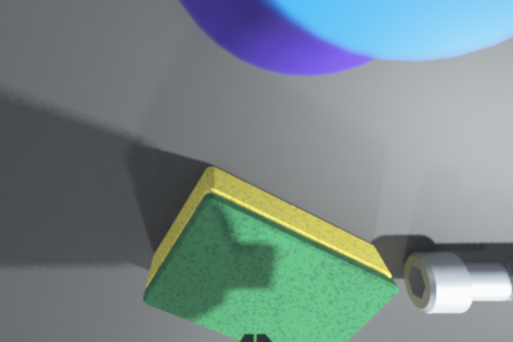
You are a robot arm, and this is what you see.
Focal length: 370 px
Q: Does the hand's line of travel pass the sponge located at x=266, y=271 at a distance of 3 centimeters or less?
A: Yes.
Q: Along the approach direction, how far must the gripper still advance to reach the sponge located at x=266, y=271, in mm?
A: Approximately 13 millimeters.
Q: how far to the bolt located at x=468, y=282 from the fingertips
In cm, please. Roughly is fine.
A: Approximately 9 centimeters.
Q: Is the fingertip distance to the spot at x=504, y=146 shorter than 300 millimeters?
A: Yes.
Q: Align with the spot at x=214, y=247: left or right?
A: Left.
